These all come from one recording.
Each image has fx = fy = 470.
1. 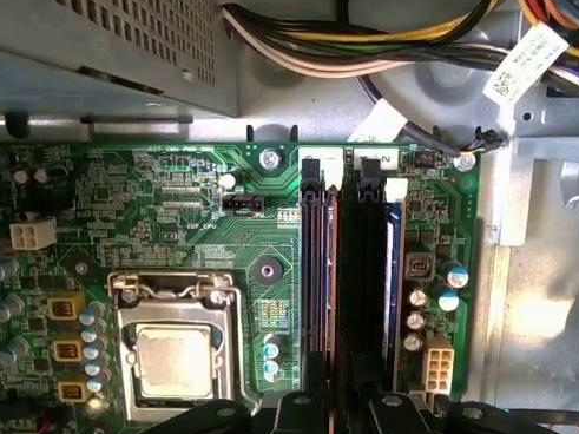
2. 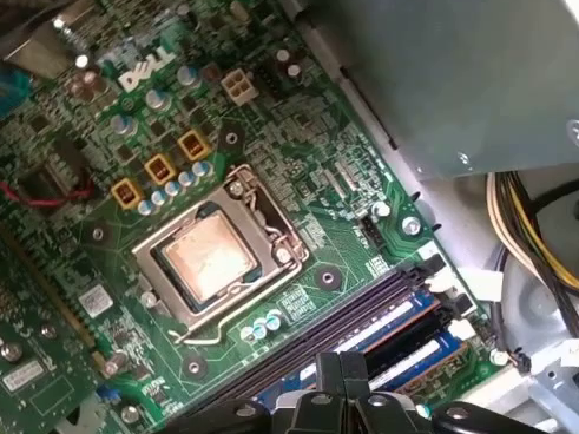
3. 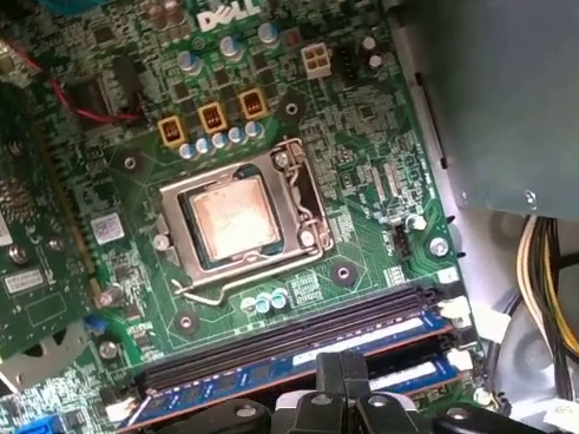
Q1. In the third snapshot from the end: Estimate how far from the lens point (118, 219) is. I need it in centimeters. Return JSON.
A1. {"result_cm": 18.4}

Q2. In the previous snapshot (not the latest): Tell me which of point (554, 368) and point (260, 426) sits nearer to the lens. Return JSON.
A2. {"result": "point (260, 426)"}

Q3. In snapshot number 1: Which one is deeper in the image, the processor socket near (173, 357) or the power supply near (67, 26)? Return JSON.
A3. {"result": "processor socket"}

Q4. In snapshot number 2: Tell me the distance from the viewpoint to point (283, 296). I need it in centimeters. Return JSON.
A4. {"result_cm": 21.0}

